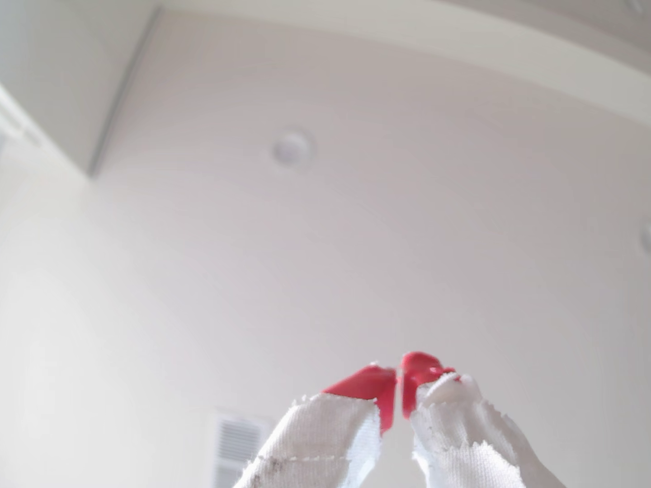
* **the spot at (577, 448) to the spot at (2, 281) dist (cm):** 79
* **depth to the spot at (323, 351) (cm):** 63
* **the spot at (2, 281) distance from viewpoint (cm):** 62
* **est. distance the spot at (549, 411) to the spot at (642, 459) (cm):** 18
* **real distance the spot at (509, 393) to the spot at (323, 351) (cm):** 23
* **the spot at (642, 459) camera distance (cm):** 60
* **camera-to-spot at (287, 320) distance (cm):** 63
* **camera-to-spot at (509, 393) distance (cm):** 62
